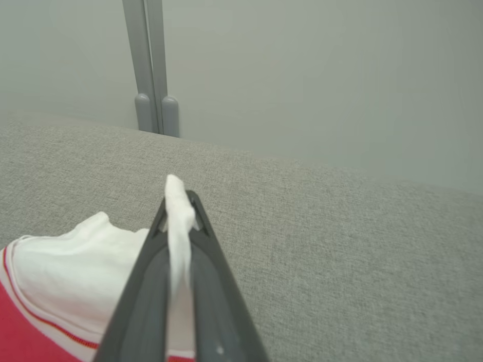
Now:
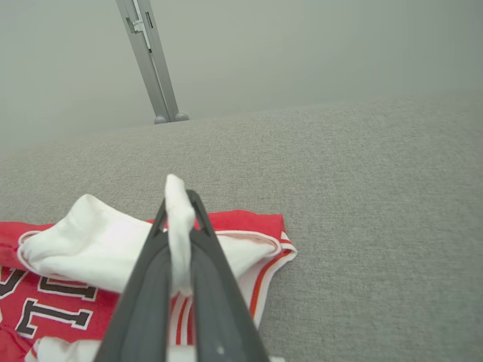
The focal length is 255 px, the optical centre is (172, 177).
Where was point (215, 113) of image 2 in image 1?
[207, 110]
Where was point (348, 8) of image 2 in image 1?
[414, 31]
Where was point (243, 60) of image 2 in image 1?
[261, 56]
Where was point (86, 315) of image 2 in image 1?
out of view
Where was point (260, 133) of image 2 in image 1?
[271, 234]
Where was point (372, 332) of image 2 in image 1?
out of view
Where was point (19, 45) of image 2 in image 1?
out of view
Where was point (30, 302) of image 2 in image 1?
out of view
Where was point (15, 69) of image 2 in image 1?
out of view
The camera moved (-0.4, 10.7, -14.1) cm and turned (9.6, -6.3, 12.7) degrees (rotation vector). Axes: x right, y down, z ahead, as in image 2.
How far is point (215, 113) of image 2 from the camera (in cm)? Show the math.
In image 1: (207, 110)
Lens distortion: small
With the camera's turn undone = (207, 110) rotated by (-9.6, 6.3, -12.7) degrees = (224, 144)
Shift in y = 144 - 113 = 31 px
Pixels from centre = 144 - 177 = -33 px
Depth = (focal length * move down - pixels from centre * move ahead) / shift = (255 * 10.7 - (-33) * (-14.1)) / 31 = (2728.5 - 465.3) / 31 = 2263.2 / 31 = 73.0 cm
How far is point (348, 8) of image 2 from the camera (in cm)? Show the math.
In image 1: (414, 31)
Lens distortion: too large to triangulate
Estimated depth ≈ 50.8 cm
